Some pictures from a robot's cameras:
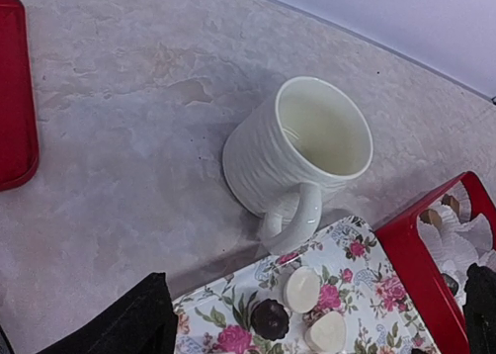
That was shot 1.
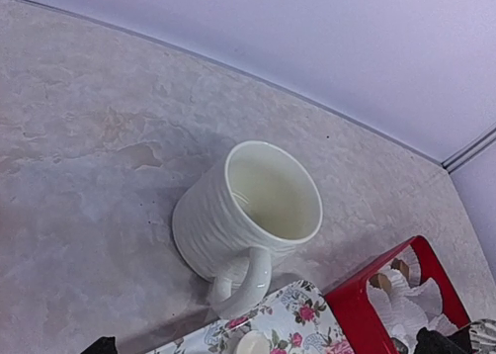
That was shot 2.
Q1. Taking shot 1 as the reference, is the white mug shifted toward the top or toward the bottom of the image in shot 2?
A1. Toward the bottom

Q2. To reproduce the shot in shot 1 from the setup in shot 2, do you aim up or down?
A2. Down

